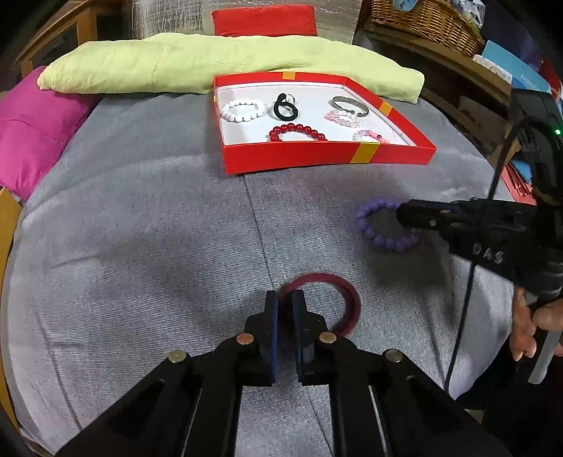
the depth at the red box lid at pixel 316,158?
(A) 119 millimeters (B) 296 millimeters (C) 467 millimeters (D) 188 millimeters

D

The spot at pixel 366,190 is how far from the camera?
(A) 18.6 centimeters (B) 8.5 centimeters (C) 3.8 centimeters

A

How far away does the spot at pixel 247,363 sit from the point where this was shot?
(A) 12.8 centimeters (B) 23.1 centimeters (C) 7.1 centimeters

C

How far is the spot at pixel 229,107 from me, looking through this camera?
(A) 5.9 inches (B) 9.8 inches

B

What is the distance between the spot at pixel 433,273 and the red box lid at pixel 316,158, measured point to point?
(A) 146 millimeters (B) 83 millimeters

A

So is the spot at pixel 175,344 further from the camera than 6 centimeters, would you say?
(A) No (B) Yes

B

